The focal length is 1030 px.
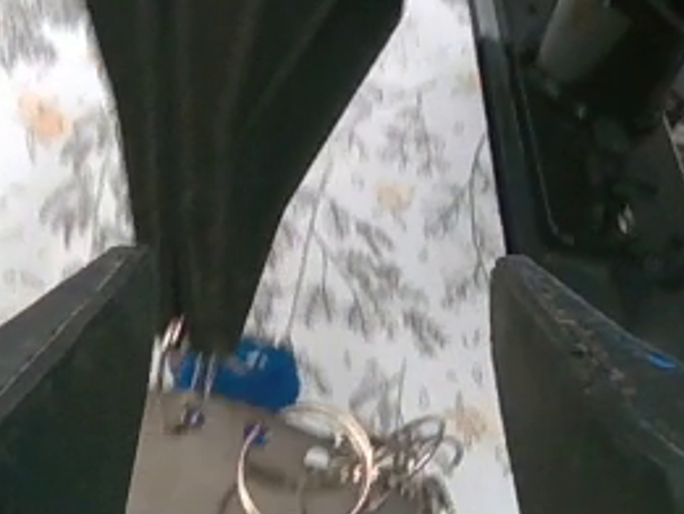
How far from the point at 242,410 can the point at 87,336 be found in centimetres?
6.4

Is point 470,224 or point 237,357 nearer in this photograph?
point 237,357

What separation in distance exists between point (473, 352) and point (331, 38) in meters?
0.20

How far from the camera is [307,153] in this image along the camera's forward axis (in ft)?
0.60

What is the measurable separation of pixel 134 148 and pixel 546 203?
0.888 feet

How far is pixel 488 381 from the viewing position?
0.35 metres

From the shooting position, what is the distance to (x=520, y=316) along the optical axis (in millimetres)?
129

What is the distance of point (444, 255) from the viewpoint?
380 mm

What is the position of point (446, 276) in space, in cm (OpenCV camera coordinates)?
(3.8, 0.7, 37.3)

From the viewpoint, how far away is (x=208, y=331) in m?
0.17

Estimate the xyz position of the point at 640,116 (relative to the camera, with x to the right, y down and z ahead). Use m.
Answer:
(0.129, -0.061, 0.441)

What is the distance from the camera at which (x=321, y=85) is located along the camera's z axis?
0.18 m

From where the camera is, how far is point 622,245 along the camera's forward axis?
0.40 meters

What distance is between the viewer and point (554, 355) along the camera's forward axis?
0.11 m

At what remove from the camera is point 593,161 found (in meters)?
0.43

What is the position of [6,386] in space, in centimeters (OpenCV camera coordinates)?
(-3.0, 1.1, 9.3)

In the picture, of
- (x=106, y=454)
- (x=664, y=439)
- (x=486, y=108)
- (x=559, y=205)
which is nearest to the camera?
(x=664, y=439)

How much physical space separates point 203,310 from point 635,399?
8.9 centimetres

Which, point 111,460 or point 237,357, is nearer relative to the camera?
point 111,460

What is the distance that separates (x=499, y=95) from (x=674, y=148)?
80 millimetres

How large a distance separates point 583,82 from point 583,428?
358mm

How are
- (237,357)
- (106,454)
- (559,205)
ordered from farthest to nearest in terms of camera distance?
(559,205) → (237,357) → (106,454)

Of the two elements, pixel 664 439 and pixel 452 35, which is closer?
pixel 664 439
